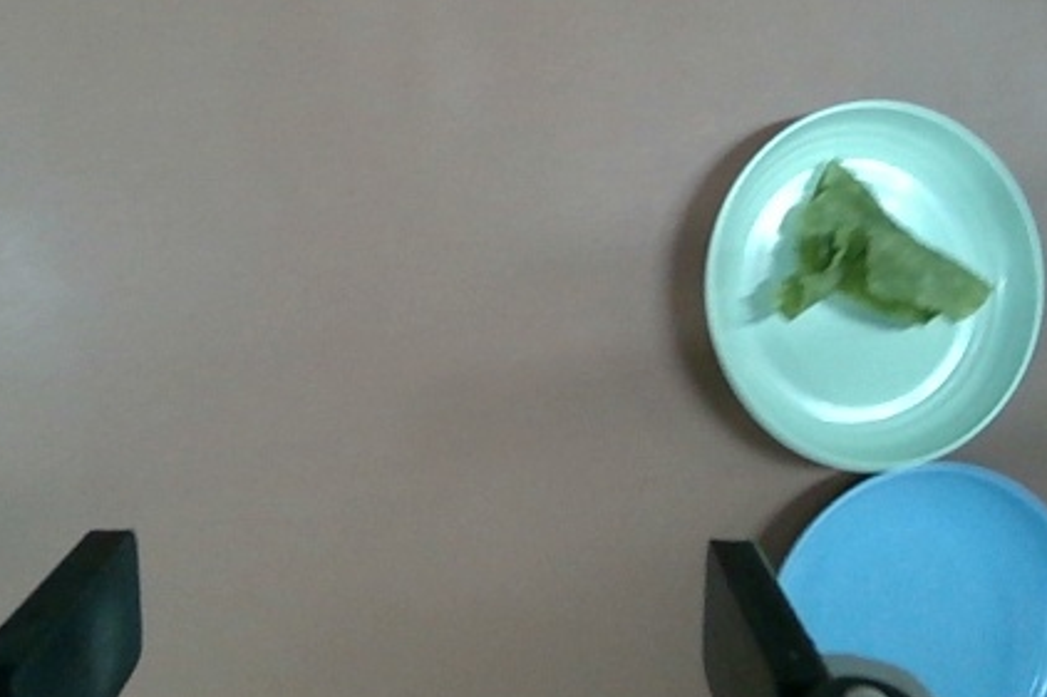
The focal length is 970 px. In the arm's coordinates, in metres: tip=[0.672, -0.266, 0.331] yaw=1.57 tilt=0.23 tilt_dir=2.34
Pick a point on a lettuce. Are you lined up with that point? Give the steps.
Lettuce: pixel (872, 256)
Spot straight below the gripper: (357, 392)
Error right in the image ≈ 0.266 m
Error up in the image ≈ 0.063 m
Image right, in the arm's axes = (cos(yaw), sin(yaw)) = (cos(1.57), sin(1.57)) = (0.001, 1.000)
Image up, in the arm's axes = (-sin(yaw), cos(yaw)) = (-1.000, 0.001)
Move = error right × image right + error up × image up = 0.266 × (0.001, 1.000) + 0.063 × (-1.000, 0.001) = (-0.063, 0.266) m
Goal = tip + move = (0.672, -0.266) + (-0.063, 0.266) = (0.609, 0.000) m
Length of the move = √((-0.063)² + 0.266²) = 0.273 m
Lined up (within 0.02 m)? 0.273 ≥ 0.02, so no
